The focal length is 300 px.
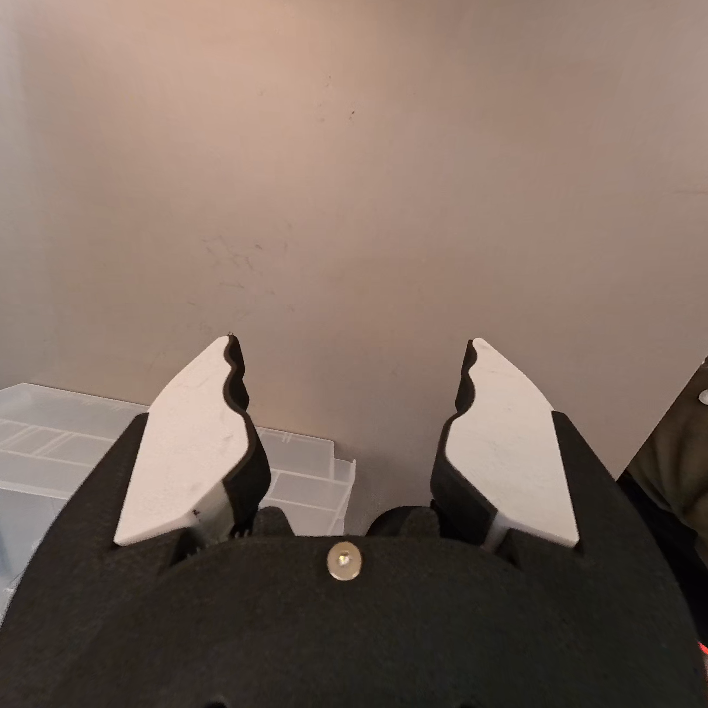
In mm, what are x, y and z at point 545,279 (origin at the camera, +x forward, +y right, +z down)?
(202, 130, -50)

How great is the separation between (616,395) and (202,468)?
0.944 feet

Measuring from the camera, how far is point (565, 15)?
154 millimetres

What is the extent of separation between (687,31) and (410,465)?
1.026 ft

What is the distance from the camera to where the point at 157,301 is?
0.219 meters

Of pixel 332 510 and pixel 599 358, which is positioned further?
pixel 599 358

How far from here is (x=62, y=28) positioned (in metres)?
0.165

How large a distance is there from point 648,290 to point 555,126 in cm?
12.4

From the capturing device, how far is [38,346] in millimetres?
237

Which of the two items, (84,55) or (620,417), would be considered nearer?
(84,55)

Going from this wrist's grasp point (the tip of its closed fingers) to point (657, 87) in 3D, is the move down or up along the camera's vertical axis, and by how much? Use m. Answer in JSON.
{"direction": "up", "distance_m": 0.137}

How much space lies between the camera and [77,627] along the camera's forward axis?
0.046 m

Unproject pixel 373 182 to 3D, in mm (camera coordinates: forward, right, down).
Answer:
(185, 12, -107)

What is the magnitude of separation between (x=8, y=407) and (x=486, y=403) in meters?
0.317

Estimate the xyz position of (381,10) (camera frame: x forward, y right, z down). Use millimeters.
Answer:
(156, 14, -181)

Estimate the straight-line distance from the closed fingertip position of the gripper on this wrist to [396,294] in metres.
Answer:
0.080

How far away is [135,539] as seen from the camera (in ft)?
0.186

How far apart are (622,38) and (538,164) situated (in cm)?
6.4

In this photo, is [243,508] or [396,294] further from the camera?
[396,294]

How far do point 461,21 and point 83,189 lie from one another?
246 mm

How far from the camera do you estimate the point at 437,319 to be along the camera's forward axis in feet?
0.705

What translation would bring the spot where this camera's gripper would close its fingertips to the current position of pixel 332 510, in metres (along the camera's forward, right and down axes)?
(0.041, -0.013, 0.106)

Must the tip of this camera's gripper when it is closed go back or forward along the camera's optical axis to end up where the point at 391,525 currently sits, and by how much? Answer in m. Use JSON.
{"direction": "forward", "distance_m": 0.130}

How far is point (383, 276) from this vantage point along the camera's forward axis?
0.675 feet

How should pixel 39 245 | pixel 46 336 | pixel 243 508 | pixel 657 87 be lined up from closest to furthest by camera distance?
pixel 243 508, pixel 657 87, pixel 39 245, pixel 46 336

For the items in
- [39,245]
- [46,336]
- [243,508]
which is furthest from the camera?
[46,336]

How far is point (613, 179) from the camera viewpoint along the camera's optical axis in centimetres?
17.9
